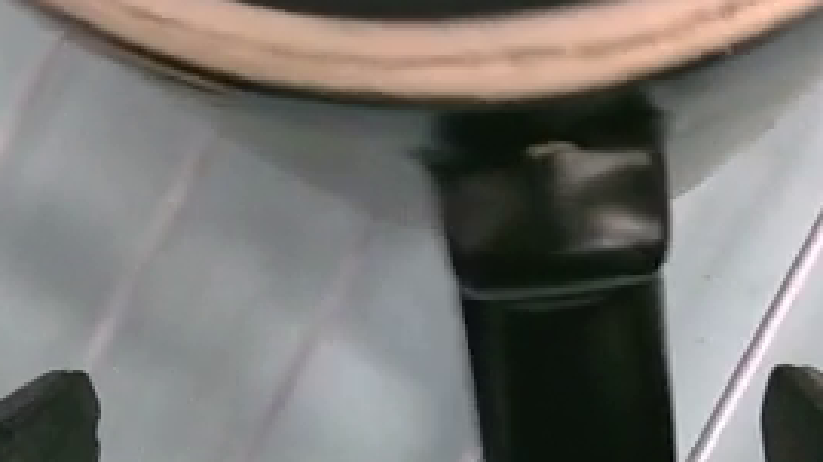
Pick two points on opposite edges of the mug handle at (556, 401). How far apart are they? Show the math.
True size ≈ 1.6 cm
Opposite edges: (477, 412), (668, 388)
Size in the image = √((668 - 477)² + (412 - 388)²) = 193 px
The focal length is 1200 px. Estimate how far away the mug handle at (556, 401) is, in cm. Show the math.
Distance from the camera = focal length · true size / size in the image = 1200 · 1.6 / 193 = 9.9 cm
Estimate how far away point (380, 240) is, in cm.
20.8
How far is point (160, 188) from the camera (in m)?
0.21
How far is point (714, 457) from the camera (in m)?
0.21
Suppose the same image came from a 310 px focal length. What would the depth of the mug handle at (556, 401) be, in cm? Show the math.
Distance from the camera = focal length · true size / size in the image = 310 · 1.6 / 193 = 2.6 cm
